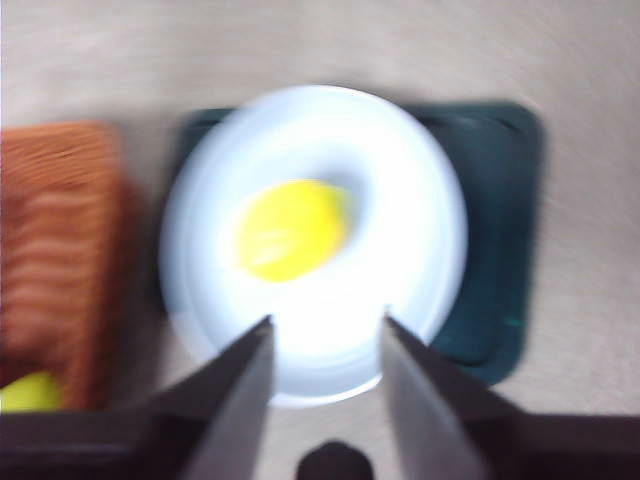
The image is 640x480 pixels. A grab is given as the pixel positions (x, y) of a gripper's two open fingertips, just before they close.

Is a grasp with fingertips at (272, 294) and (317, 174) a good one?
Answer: Yes

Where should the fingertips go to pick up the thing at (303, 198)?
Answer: [[277, 303], [327, 171]]

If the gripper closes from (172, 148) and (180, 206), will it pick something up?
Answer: No

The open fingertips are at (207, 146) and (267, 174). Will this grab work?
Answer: Yes

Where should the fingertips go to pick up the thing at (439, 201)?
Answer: [[298, 82], [302, 158]]

